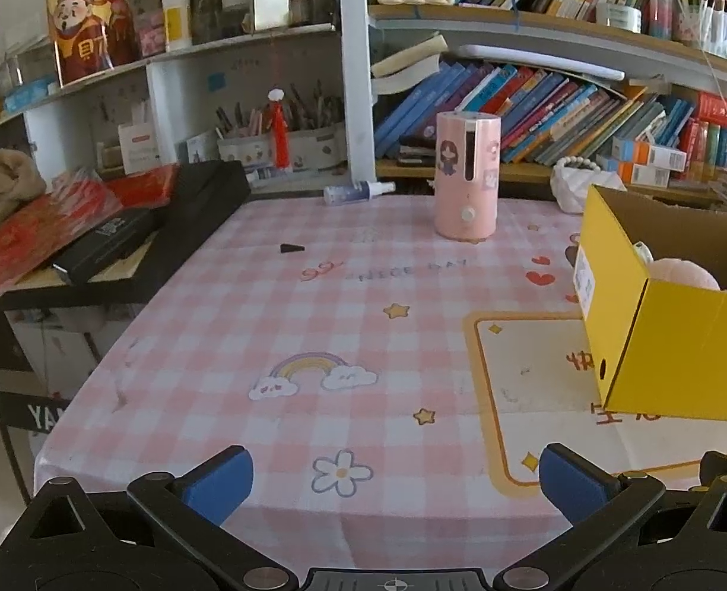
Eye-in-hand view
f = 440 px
Query: Looking from the camera, how much further away is pixel x=305, y=94 than pixel x=410, y=382?
Result: 57 cm
Query: depth of pixel x=292, y=388
Result: 35 cm
Query: What's the spatial distance between pixel x=499, y=95 and pixel x=410, y=382?
Result: 61 cm
Query: Checking: how far is pixel x=505, y=189 from my camera right now?
Result: 75 cm
